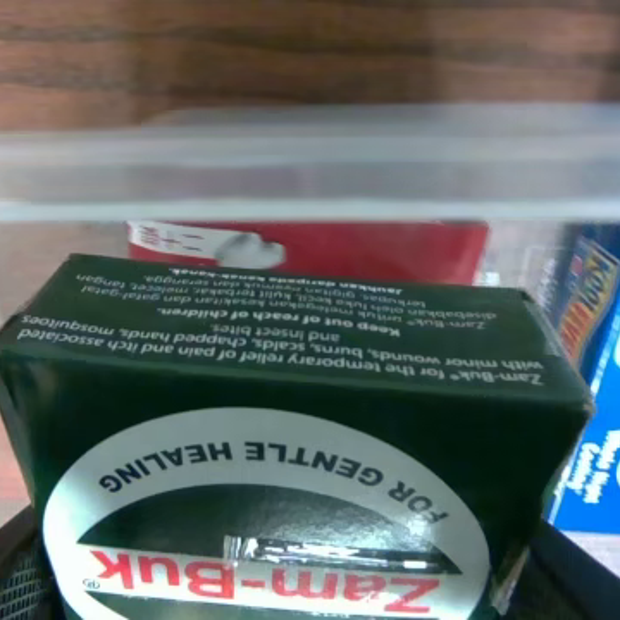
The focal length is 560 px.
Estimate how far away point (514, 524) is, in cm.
6.4
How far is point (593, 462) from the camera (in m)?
0.135
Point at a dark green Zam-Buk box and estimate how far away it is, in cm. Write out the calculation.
Position in the image: (295, 436)
Edge pixels: (10, 434), (570, 449)
Size in pixels = sqrt((570 - 10)**2 + (449 - 434)**2) = 560 px
True size ~ 6.2 cm
Depth = focal length * true size / size in pixels = 560 * 6.2 / 560 = 6.2 cm
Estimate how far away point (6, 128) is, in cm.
13.9
